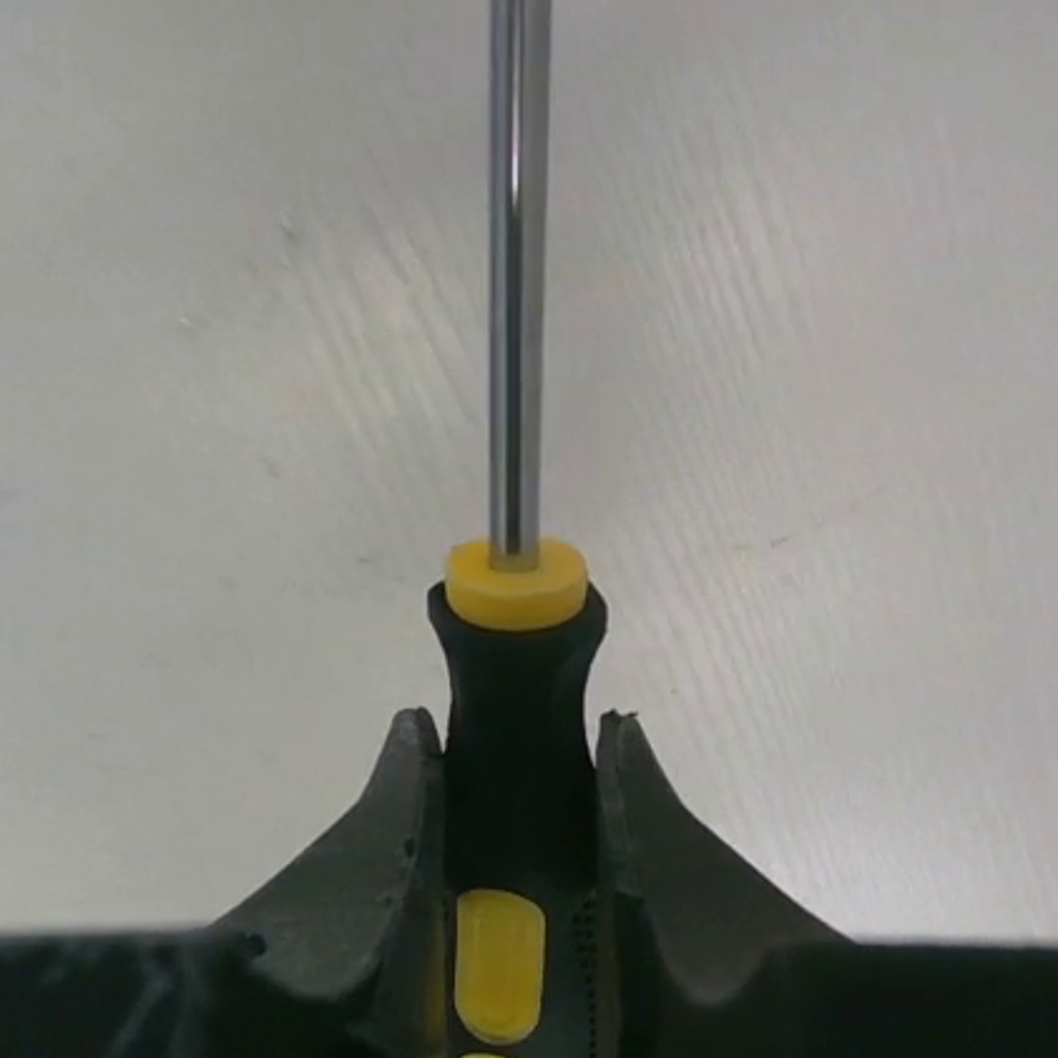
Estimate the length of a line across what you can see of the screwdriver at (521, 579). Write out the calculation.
Real span ≈ 1.6 cm
Endpoints: (446, 579), (586, 579)
Apparent span = 586 − 446 = 140 px
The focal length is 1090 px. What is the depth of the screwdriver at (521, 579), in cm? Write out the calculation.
Distance = focal length × real span ÷ apparent span = 1090 × 1.6 ÷ 140 = 12.5 cm
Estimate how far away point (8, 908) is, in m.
0.303
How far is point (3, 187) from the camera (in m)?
0.229
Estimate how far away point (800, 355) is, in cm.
24.0
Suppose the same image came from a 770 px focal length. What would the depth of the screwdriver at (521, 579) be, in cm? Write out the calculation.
Distance = focal length × real span ÷ apparent span = 770 × 1.6 ÷ 140 = 8.8 cm
